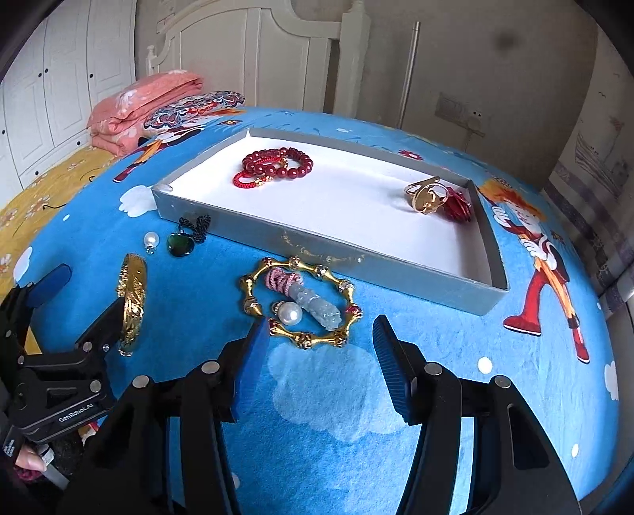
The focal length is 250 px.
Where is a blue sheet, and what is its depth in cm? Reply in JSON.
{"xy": [322, 442], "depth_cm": 9.7}
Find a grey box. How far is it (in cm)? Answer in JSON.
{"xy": [470, 296], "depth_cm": 14.1}
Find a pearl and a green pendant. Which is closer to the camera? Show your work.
Pearl: pixel (289, 313), depth ≈ 13.6 cm
Green pendant: pixel (179, 244), depth ≈ 17.1 cm
Depths: 13.6 < 17.1
Closer to the camera: pearl
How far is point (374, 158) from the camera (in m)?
0.266
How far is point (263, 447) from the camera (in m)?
0.093
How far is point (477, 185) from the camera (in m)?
0.308
